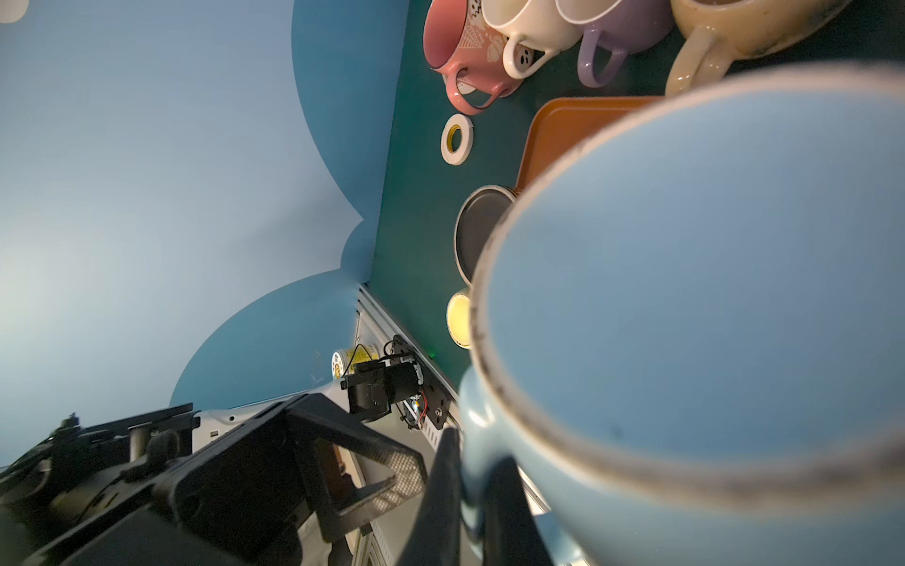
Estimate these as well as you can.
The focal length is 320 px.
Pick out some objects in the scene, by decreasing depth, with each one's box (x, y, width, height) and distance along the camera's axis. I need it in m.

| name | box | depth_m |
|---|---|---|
| white tape roll | [440, 114, 33, 52] | 0.504 |
| orange tray | [512, 96, 151, 100] | 0.369 |
| pink mug | [423, 0, 111, 115] | 0.334 |
| beige mug | [665, 0, 186, 97] | 0.206 |

